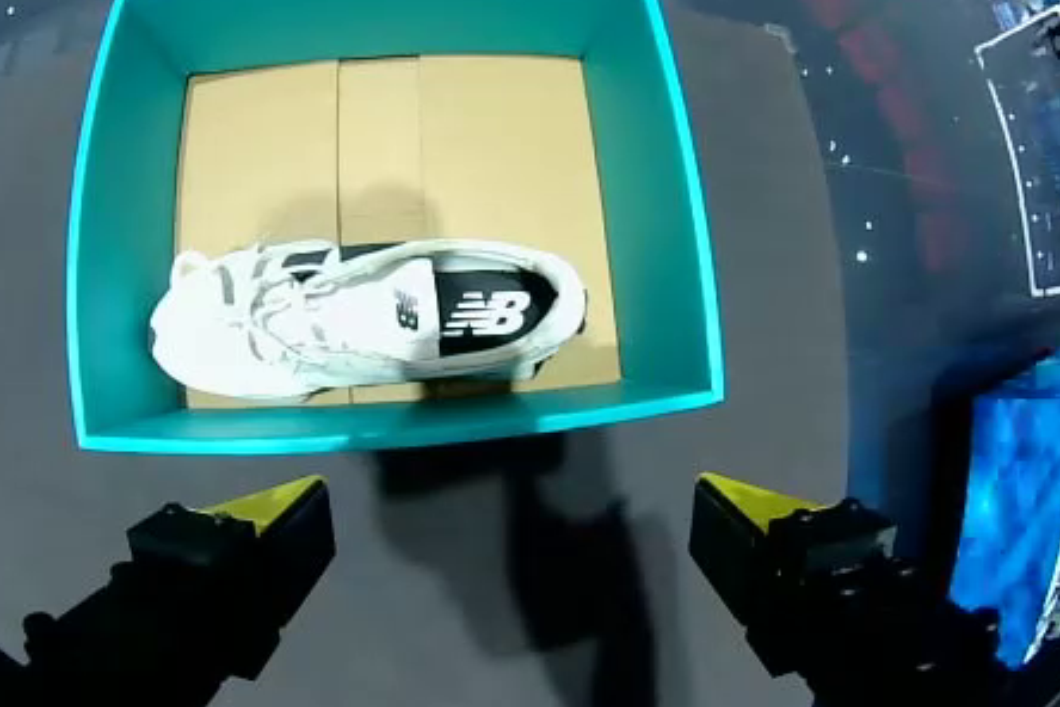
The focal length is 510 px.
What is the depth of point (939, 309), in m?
1.292
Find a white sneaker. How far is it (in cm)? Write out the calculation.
Position in the image: (371, 316)
Edges: (362, 248), (374, 386)
Apparent span = √((374 - 362)² + (386 - 248)²) = 139 px
Physical span ≈ 7.9 cm
Depth = focal length × physical span / apparent span = 510 × 7.9 / 139 = 29.0 cm
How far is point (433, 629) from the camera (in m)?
0.356
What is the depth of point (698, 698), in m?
0.391
